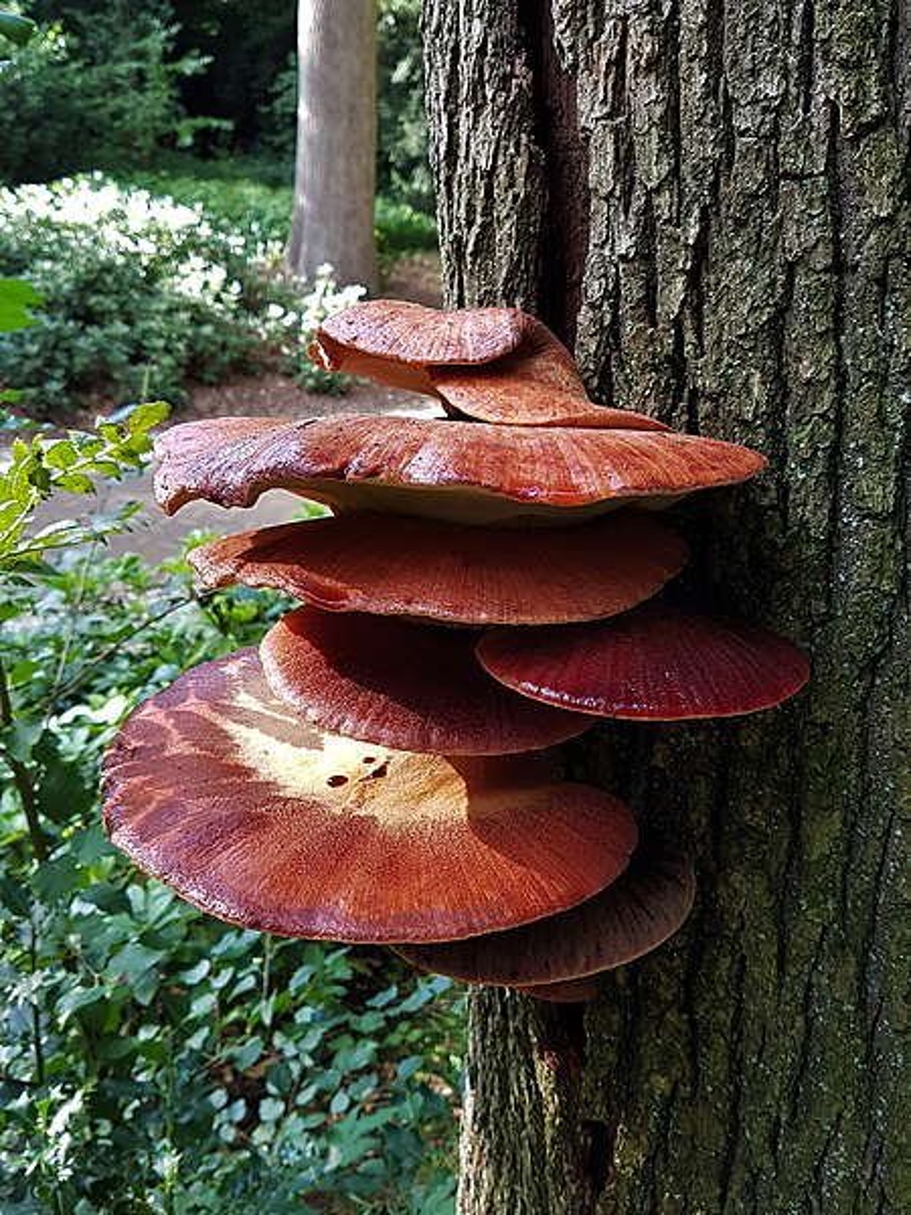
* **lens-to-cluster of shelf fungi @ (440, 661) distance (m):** 0.623
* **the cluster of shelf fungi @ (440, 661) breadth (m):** 0.238
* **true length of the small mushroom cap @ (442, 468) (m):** 0.199
